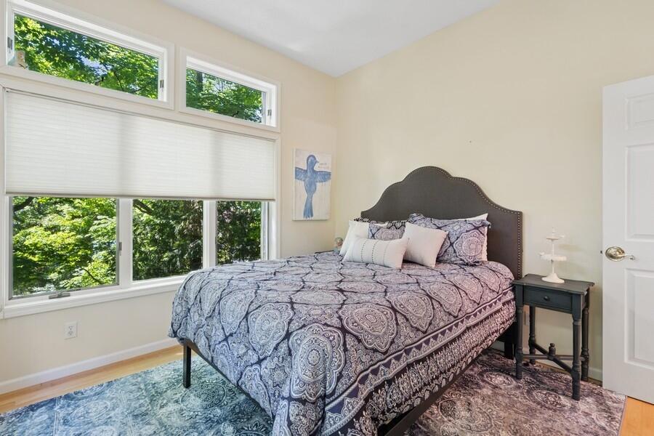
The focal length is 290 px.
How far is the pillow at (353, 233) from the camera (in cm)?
266.0
